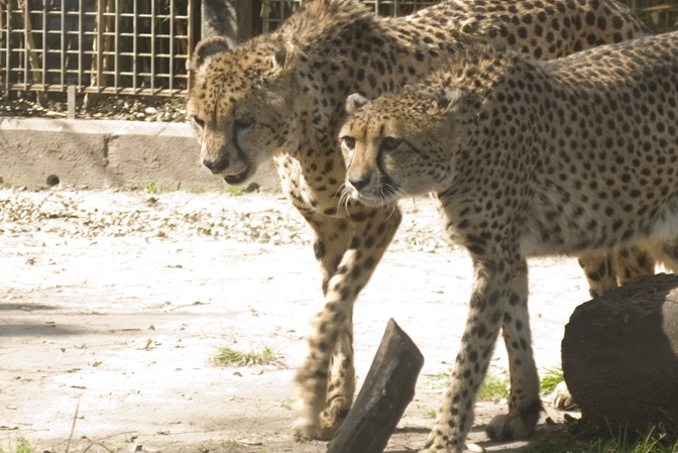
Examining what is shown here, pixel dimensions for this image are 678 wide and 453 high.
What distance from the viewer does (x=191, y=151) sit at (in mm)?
19796

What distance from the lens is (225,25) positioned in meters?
20.2

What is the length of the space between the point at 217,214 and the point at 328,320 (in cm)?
800

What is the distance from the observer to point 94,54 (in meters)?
21.1

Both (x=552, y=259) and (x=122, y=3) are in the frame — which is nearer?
(x=552, y=259)

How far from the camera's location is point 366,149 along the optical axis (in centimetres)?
979

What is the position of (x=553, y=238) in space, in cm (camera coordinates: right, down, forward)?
(81, 5, 1069)

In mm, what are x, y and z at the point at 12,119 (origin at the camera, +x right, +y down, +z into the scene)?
(-2376, -778, 20665)

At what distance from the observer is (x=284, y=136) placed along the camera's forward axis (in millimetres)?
10835

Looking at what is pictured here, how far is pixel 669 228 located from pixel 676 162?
1.31ft

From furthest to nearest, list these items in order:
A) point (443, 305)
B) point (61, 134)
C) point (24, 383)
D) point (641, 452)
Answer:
point (61, 134)
point (443, 305)
point (24, 383)
point (641, 452)

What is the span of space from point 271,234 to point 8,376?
234 inches

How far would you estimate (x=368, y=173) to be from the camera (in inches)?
383

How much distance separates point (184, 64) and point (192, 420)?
33.6 ft

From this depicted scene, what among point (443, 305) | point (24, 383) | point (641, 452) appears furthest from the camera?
point (443, 305)

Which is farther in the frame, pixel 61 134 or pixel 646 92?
pixel 61 134

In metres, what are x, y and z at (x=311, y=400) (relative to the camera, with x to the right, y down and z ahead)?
(-0.10, 0.65, 10.58)

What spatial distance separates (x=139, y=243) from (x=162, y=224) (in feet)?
2.97

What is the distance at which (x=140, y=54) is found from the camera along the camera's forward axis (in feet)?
68.8

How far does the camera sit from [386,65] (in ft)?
37.3

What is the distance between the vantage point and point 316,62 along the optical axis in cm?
1108

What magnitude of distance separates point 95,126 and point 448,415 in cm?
1076

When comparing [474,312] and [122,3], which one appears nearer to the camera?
[474,312]
